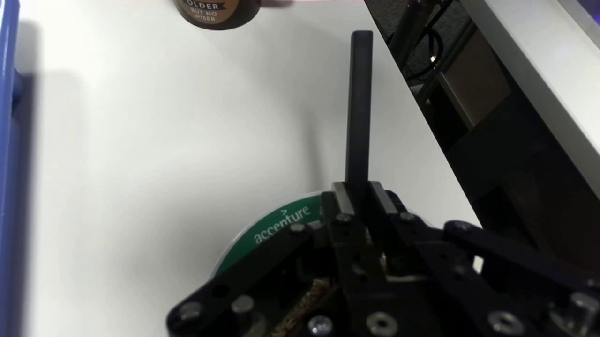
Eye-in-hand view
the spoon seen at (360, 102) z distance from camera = 168 mm
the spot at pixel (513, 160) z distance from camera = 412 mm
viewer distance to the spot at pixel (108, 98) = 277 mm
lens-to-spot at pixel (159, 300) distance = 215 mm
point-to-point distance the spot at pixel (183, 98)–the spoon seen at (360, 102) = 177 mm
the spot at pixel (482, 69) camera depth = 579 mm
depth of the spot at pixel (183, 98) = 282 mm
